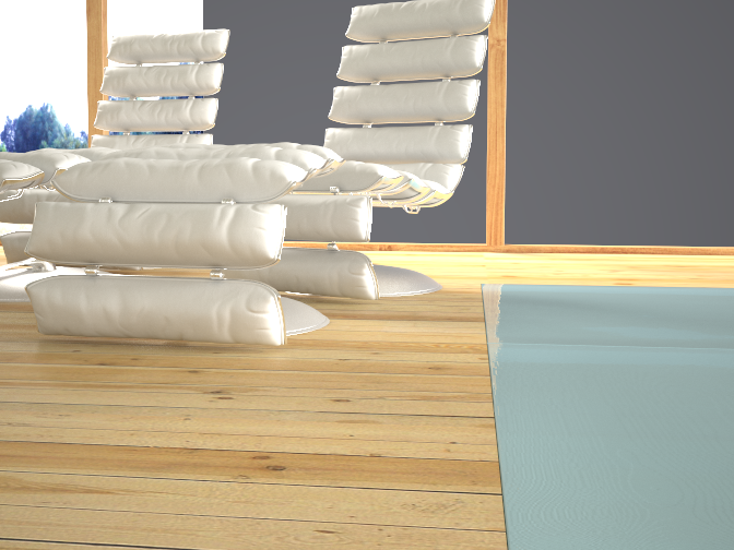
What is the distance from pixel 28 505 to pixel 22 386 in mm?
618

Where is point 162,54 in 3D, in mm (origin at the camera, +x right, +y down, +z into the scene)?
(-878, -948, 4090)

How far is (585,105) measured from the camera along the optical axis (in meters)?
4.31

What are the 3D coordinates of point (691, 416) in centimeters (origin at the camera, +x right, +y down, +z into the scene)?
(49, 21, 148)

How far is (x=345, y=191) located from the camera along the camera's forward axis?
270 centimetres

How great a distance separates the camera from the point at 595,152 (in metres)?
4.33

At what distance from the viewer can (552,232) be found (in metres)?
4.39

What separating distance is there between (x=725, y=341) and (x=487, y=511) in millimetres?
1256

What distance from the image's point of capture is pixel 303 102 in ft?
14.6

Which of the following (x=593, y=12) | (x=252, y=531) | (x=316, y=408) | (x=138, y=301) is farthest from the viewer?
(x=593, y=12)

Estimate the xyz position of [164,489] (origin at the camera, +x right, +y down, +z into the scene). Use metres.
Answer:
(-0.23, 0.25, 1.13)

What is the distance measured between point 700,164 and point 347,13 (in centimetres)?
171

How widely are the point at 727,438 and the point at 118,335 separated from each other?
1.21 m

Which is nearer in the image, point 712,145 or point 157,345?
point 157,345

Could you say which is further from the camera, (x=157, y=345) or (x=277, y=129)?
(x=277, y=129)

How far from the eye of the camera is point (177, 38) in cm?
406

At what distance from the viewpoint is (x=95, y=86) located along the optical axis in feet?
14.8

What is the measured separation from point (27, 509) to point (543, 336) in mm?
1359

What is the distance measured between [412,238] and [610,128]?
101 cm

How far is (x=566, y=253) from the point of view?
14.3ft

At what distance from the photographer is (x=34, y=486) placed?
113cm

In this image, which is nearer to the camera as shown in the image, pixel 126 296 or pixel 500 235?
pixel 126 296

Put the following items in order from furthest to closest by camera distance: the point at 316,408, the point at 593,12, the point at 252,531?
the point at 593,12 → the point at 316,408 → the point at 252,531
